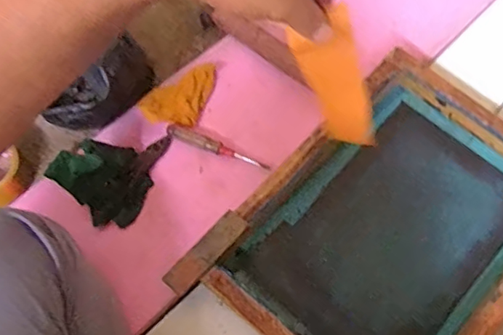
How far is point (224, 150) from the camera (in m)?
0.796
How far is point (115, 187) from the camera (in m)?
0.780
